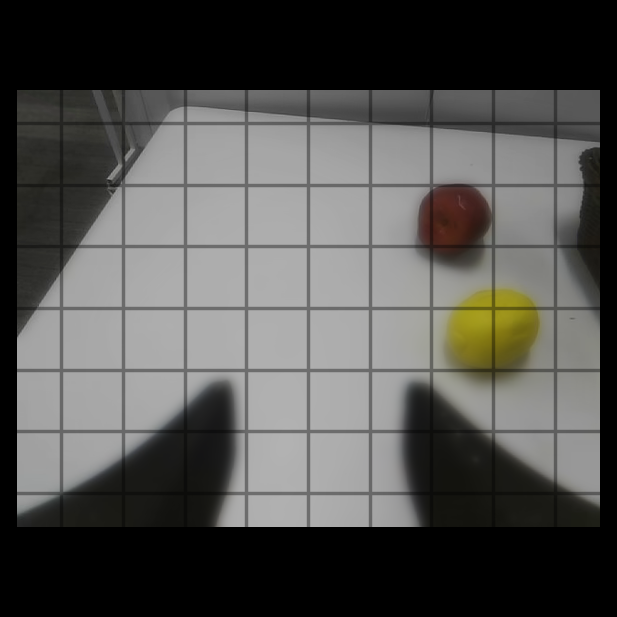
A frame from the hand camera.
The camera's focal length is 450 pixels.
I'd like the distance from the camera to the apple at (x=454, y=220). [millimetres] Approximately 413 mm
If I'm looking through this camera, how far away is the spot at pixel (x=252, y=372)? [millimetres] Approximately 370 mm
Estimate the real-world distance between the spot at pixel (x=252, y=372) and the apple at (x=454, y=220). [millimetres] Approximately 228 mm
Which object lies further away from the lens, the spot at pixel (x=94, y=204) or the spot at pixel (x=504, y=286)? The spot at pixel (x=94, y=204)
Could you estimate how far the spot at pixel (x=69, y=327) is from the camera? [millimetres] Approximately 403 mm
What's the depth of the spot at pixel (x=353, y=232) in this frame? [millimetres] Approximately 476 mm
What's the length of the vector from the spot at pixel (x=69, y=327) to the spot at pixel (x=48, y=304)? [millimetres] Approximately 39 mm
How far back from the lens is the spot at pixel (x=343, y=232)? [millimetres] Approximately 476 mm
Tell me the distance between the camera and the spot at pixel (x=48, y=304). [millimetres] Approximately 420 mm
